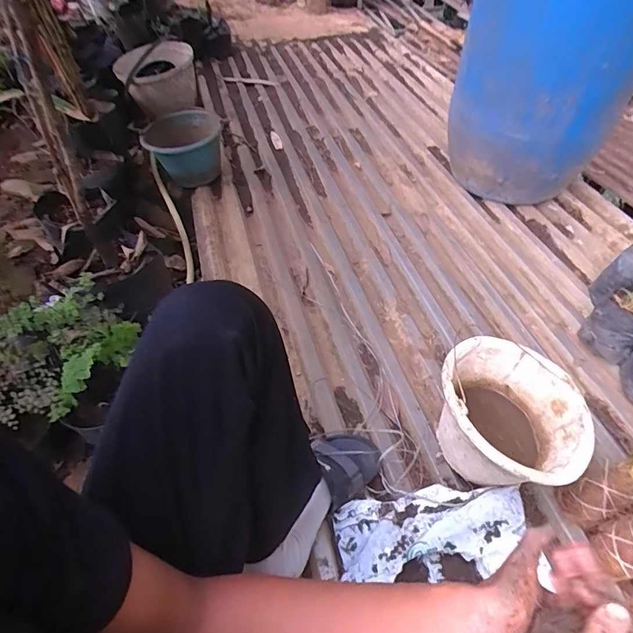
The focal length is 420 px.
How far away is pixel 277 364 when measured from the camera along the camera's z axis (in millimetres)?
458

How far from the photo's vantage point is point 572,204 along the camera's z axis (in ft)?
4.364

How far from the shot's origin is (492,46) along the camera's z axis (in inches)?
43.44

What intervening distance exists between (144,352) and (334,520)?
49.1 centimetres

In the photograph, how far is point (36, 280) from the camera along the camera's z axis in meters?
1.105

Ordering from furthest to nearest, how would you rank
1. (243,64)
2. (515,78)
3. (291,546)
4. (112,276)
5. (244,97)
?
1. (243,64)
2. (244,97)
3. (515,78)
4. (112,276)
5. (291,546)

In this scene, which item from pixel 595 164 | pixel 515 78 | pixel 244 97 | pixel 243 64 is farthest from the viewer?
pixel 243 64

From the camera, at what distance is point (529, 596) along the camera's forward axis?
35.4 centimetres

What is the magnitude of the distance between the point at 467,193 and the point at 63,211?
1.187 meters

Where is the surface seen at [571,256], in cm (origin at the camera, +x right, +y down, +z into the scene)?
(72.0, -16.8, 119.6)

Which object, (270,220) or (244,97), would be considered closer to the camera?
(270,220)

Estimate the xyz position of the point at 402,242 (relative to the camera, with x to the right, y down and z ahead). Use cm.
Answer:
(24.5, -21.2, 121.2)

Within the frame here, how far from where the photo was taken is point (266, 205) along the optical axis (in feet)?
4.384

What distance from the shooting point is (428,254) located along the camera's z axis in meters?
1.172

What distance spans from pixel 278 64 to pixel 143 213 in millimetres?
1288

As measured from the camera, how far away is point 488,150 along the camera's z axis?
3.901 feet

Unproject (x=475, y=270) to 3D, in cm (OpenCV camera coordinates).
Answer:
(42.2, -12.1, 112.6)

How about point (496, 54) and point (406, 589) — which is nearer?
point (406, 589)

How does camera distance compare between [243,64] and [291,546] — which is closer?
[291,546]

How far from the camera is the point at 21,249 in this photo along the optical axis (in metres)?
1.158

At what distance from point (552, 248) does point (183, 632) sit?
4.190 feet

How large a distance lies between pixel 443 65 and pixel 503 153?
1.283m

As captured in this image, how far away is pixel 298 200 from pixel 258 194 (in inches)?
5.08
